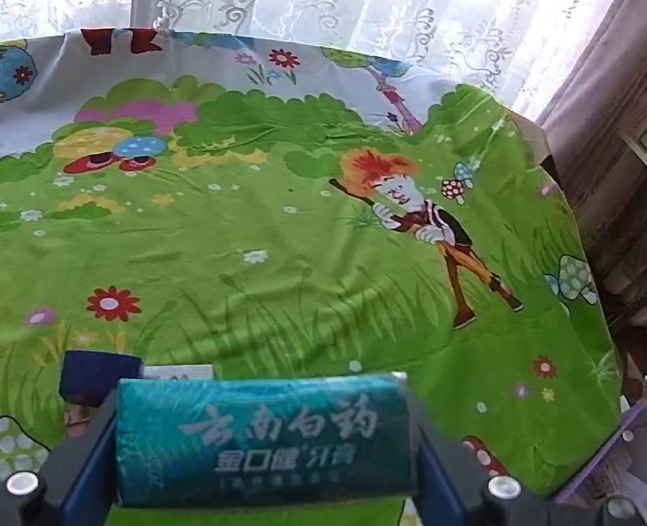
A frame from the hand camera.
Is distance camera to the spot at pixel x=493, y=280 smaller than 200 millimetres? No
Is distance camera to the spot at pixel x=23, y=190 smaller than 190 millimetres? No
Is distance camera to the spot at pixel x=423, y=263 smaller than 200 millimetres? No
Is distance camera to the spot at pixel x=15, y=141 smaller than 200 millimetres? No
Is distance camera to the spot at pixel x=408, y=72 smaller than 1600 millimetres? Yes
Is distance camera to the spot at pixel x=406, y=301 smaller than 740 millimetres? Yes
